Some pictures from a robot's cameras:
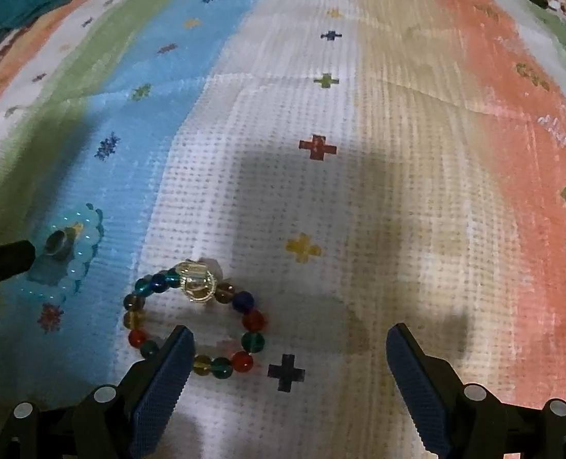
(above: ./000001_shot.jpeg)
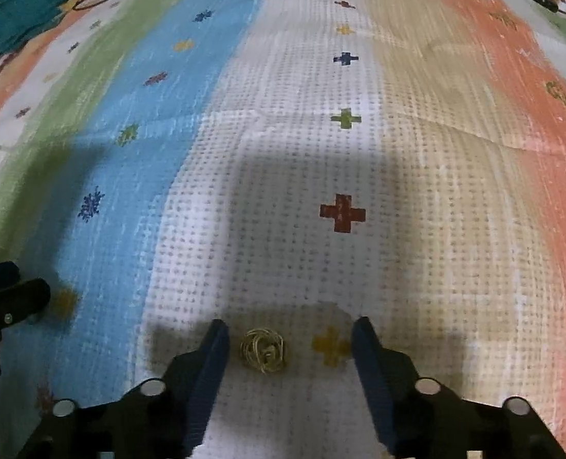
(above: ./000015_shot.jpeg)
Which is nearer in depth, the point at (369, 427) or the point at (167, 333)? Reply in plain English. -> In the depth comparison of the point at (369, 427) and the point at (167, 333), the closer one is the point at (369, 427).
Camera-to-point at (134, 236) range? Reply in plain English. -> From where the picture was taken, the point at (134, 236) is about 14.9 cm away.
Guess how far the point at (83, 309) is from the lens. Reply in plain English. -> The point at (83, 309) is at a depth of 13.6 cm.
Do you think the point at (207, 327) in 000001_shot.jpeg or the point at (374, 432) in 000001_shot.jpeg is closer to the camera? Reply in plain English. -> Checking the point at (207, 327) in 000001_shot.jpeg against the point at (374, 432) in 000001_shot.jpeg, the one with less depth is the point at (374, 432) in 000001_shot.jpeg.
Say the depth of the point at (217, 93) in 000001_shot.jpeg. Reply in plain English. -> Seen from the camera, the point at (217, 93) in 000001_shot.jpeg lies at a depth of 19.8 cm.
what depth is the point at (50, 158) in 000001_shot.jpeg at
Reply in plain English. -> Measured from the camera, the point at (50, 158) in 000001_shot.jpeg is 19.8 cm away.
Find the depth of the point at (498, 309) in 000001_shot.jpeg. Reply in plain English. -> The estimated depth of the point at (498, 309) in 000001_shot.jpeg from the camera is 12.7 cm.
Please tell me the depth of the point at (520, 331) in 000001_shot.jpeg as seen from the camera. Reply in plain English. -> The picture puts the point at (520, 331) in 000001_shot.jpeg at a depth of 12.1 cm.
